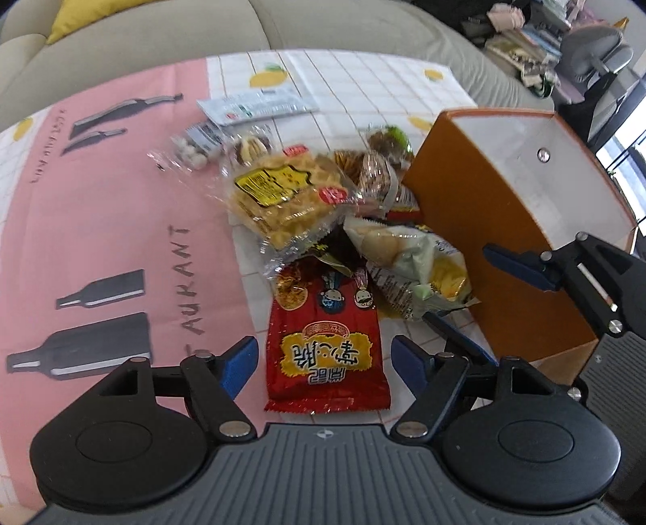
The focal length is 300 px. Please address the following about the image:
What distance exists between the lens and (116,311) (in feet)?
0.654

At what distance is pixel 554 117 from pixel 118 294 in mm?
571

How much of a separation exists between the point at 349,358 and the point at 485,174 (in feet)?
0.540

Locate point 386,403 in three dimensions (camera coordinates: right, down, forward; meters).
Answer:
(0.045, 0.097, 0.199)

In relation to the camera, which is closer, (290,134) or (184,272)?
(184,272)

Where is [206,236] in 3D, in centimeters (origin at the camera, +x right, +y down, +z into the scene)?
(-10.1, -2.9, 24.2)

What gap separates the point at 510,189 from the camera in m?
0.176

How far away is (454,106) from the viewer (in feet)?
1.398

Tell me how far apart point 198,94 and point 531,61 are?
102.9cm

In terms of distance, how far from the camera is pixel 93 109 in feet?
0.944

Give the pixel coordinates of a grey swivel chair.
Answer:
(594,53)

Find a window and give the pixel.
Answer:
(622, 158)

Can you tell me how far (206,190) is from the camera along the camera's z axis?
10.29 inches

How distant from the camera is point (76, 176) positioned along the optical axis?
0.789ft

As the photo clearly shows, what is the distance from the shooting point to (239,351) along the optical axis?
11.1 centimetres

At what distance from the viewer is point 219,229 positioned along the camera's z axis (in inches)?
9.74

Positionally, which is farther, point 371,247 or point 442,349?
point 442,349

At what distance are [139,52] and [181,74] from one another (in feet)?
0.542

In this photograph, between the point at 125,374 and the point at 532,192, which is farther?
the point at 532,192
